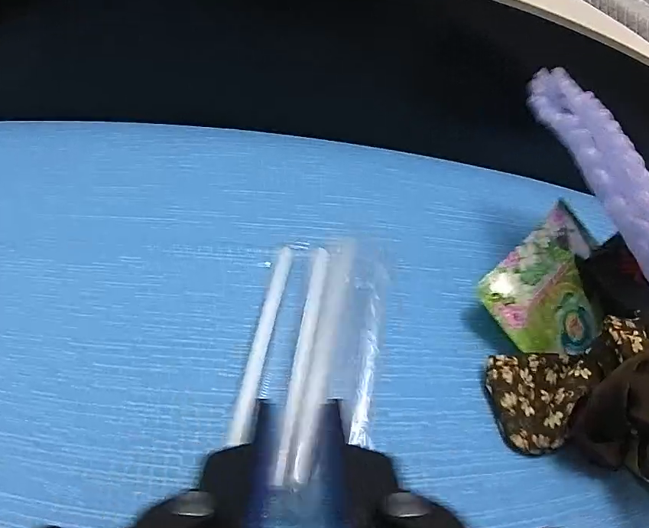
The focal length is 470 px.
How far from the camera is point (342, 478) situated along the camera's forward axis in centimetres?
8.6

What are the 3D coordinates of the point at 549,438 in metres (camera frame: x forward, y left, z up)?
(0.136, -0.075, -0.056)

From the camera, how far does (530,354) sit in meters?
0.156

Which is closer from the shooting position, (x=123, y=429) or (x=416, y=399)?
(x=123, y=429)

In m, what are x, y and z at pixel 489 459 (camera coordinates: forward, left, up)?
(0.135, -0.054, -0.061)

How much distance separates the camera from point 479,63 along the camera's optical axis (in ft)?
0.692

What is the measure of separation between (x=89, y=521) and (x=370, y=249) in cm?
14.1

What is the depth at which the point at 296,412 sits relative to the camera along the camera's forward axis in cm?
13.0

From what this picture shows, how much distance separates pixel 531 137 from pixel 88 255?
23.0cm

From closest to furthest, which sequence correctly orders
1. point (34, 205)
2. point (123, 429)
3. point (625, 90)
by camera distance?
point (123, 429)
point (34, 205)
point (625, 90)

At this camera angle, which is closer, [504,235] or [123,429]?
[123,429]

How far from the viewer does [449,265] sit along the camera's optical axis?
19.3 centimetres

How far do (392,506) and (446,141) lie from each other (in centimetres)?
20.8

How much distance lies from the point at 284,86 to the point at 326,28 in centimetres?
3.7

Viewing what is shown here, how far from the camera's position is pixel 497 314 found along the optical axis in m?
0.162

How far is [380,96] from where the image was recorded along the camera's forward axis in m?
0.226

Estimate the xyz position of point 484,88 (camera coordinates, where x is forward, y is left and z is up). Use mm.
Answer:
(221, -82, 91)

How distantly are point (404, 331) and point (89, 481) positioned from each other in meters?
0.115

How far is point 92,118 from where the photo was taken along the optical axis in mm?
229

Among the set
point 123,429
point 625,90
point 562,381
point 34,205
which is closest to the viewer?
point 123,429

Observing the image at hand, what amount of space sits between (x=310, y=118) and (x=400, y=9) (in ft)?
0.240

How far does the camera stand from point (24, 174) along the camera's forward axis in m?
0.190

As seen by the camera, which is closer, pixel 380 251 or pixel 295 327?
pixel 295 327
